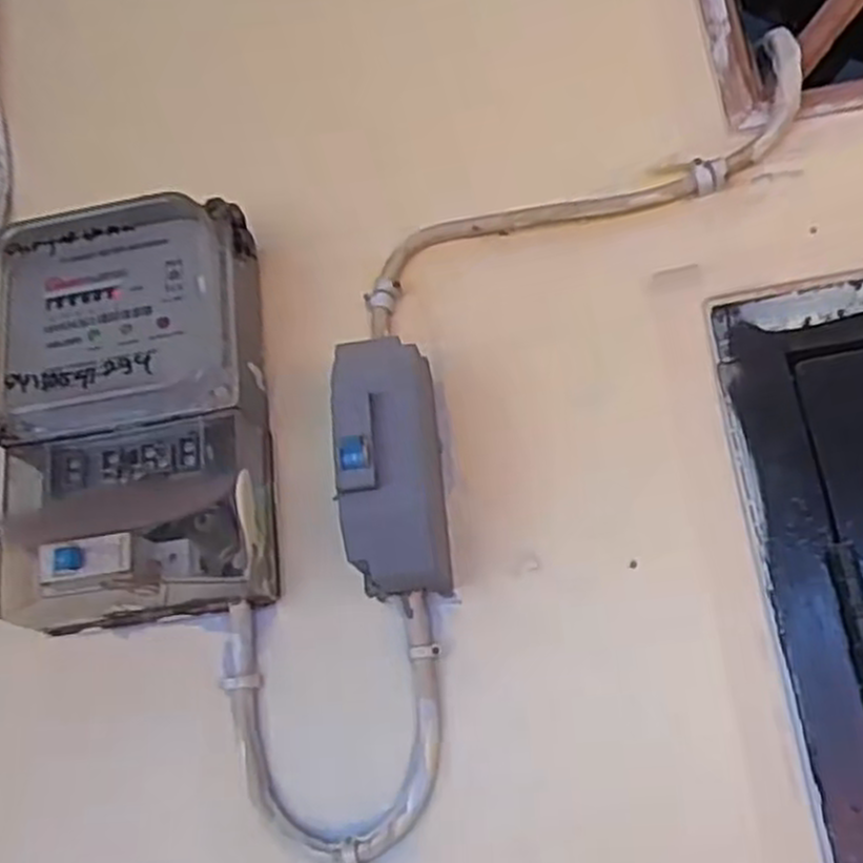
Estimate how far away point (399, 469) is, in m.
0.382
